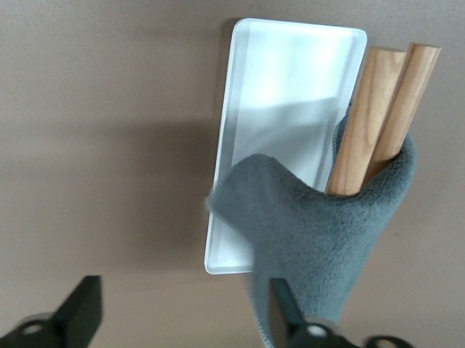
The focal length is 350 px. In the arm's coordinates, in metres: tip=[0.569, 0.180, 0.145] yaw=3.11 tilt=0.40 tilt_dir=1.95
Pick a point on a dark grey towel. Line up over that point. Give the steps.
Dark grey towel: at (314, 239)
Spot straight below the gripper: (166, 170)
Offset right in the image ≈ 0.073 m
Offset up in the image ≈ 0.010 m (measured parallel to the ground, though from here the point appears below the landing spot)
Image right, in the arm's axes = (cos(yaw), sin(yaw)) = (cos(3.11), sin(3.11)) = (-1.000, 0.032)
Image up, in the arm's axes = (-sin(yaw), cos(yaw)) = (-0.032, -1.000)
Move = offset right × image right + offset up × image up = 0.073 × (-1.000, 0.032) + 0.010 × (-0.032, -1.000) = (-0.073, -0.008) m
Goal = tip + move = (0.569, 0.180) + (-0.073, -0.008) = (0.496, 0.172) m
Length of the move = √((-0.073)² + (-0.008)²) = 0.073 m
Lined up to begin with (within 0.02 m)? 0.073 ≥ 0.02, so no
